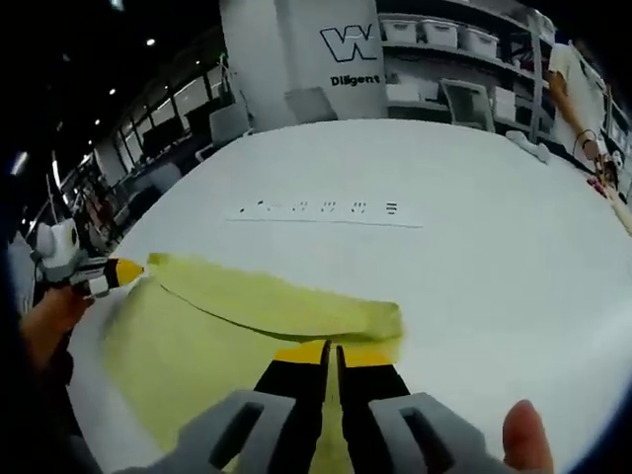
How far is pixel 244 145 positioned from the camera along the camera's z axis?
66.6 centimetres

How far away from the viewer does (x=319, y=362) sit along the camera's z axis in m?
0.085

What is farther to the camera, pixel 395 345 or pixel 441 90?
pixel 441 90

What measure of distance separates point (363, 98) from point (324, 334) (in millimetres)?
2377

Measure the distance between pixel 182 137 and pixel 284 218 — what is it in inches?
118.91

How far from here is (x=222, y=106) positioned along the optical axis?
170.4cm

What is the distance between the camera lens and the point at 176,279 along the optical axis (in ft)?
0.707

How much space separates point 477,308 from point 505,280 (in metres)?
0.051

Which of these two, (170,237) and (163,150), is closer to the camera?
(170,237)

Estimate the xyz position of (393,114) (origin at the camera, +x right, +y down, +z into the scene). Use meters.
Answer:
(0.613, -1.270, 1.613)

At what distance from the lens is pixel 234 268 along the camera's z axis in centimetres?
22.4

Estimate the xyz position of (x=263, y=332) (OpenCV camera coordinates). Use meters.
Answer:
(-0.055, 0.071, 0.158)

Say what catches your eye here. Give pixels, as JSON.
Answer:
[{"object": "long band", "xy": [266, 301]}]

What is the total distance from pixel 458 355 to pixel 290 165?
0.426 m

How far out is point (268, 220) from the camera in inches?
10.97

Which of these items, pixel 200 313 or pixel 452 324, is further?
pixel 200 313

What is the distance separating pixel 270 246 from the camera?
240mm

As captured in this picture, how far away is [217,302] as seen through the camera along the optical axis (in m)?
0.185
